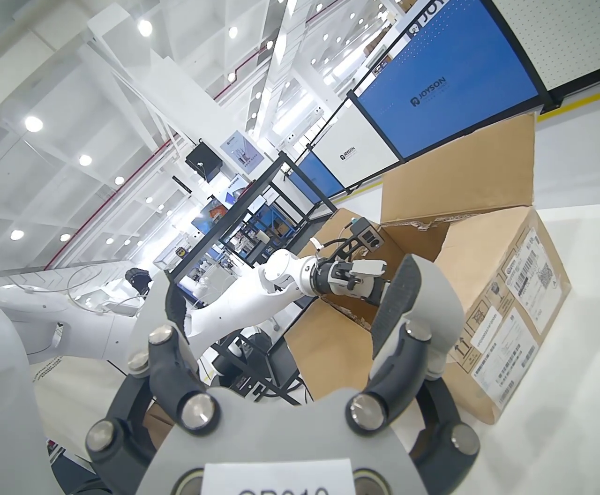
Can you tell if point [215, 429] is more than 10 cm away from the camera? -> no
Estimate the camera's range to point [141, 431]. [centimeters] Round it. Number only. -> 7
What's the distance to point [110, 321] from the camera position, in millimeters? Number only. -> 458
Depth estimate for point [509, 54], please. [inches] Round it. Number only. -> 54
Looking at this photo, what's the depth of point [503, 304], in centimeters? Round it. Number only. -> 25
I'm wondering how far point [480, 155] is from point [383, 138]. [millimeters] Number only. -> 3083
